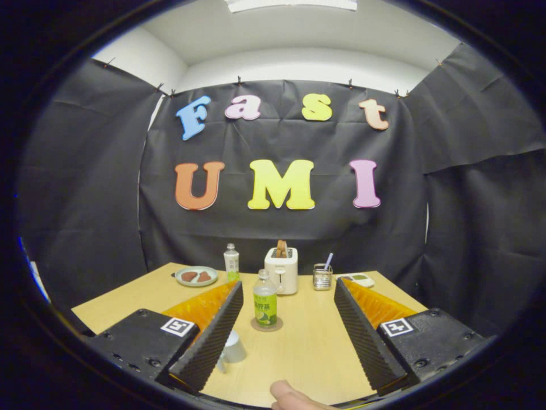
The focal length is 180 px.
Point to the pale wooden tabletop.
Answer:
[309, 347]

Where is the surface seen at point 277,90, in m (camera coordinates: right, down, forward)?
(0.008, -0.868, 0.988)

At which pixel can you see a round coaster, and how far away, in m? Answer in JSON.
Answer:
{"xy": [278, 327], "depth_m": 0.398}

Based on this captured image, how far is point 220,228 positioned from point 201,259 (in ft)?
0.81

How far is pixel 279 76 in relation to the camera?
3.315 feet

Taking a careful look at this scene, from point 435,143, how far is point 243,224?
120.9 centimetres

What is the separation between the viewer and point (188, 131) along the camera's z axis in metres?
1.02

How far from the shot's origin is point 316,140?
3.112ft

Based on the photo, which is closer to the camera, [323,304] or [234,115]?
[323,304]

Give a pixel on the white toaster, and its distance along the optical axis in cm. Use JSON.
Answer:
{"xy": [282, 269], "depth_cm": 61.6}

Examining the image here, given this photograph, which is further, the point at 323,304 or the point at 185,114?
the point at 185,114

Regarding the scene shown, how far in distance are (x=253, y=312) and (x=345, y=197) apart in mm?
746

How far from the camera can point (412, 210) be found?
2.668ft

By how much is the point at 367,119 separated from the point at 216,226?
1.15 m

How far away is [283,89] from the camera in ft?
3.23

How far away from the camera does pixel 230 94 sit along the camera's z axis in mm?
1021

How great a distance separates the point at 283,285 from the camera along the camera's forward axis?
24.24 inches

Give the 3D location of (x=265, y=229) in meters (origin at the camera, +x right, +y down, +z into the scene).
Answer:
(-0.040, 0.140, 0.925)

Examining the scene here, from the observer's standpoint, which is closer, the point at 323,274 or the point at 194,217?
the point at 323,274

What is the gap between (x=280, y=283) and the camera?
0.62 m

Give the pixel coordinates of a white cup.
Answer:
(232, 347)
